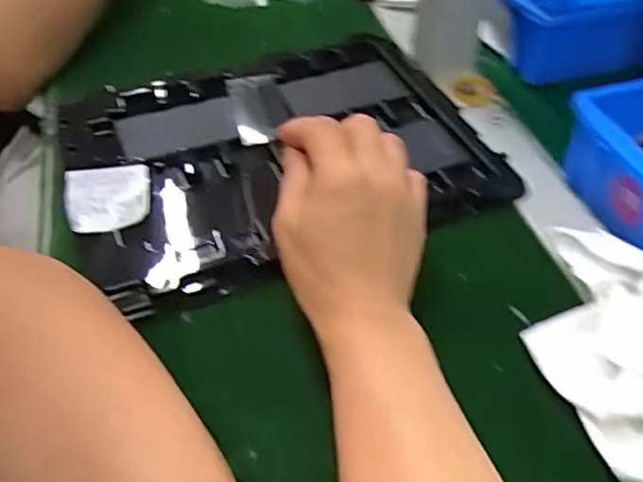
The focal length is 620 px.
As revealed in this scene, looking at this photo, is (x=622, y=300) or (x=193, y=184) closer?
(x=622, y=300)

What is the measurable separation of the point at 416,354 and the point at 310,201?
90 millimetres

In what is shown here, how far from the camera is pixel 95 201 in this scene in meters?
0.389

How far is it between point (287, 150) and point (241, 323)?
10.0 cm

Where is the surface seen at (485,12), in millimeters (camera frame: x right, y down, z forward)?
(136, -189, 513)

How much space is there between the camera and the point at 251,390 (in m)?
0.314

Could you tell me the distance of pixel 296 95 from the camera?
48.2 cm

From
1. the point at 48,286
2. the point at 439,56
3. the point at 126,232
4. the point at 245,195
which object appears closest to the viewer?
the point at 48,286

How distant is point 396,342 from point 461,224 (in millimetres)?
126

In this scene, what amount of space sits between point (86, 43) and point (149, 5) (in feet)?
0.339

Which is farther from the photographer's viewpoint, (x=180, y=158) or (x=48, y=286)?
(x=180, y=158)

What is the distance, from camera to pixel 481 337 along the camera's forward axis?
1.123 feet

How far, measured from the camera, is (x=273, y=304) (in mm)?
333

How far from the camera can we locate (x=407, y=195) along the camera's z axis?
1.096 ft

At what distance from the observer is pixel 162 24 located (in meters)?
0.593

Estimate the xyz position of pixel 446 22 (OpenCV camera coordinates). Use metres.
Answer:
(0.115, -0.201, 0.569)

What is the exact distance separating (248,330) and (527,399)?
0.487 feet

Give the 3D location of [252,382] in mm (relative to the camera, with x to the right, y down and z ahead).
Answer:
(-35, 72, 317)

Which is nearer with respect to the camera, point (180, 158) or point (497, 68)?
point (180, 158)

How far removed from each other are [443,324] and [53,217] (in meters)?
0.257

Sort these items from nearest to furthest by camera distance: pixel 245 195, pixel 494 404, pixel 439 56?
1. pixel 494 404
2. pixel 245 195
3. pixel 439 56

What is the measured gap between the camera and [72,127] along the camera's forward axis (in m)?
0.450

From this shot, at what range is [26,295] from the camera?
0.280 meters
